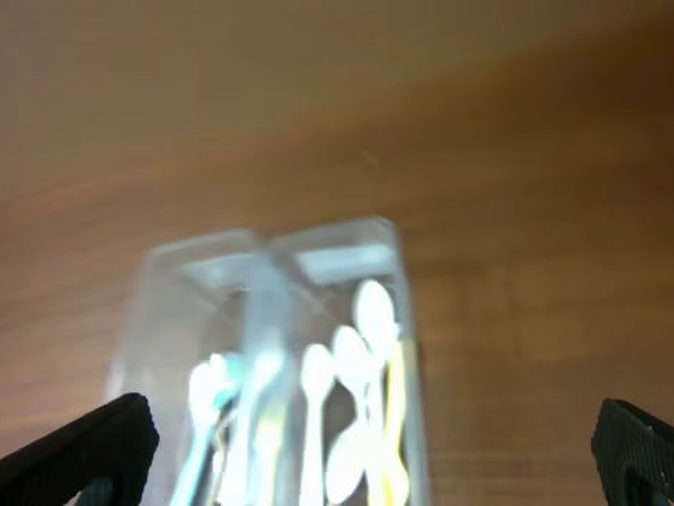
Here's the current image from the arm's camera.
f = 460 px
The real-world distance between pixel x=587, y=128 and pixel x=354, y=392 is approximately 38.4 centimetres.
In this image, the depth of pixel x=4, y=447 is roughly 55.2 centimetres.
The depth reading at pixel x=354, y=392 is 42.2 centimetres.
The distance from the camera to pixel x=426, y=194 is 52.1 centimetres.
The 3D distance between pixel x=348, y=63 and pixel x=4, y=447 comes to 61.5 centimetres.
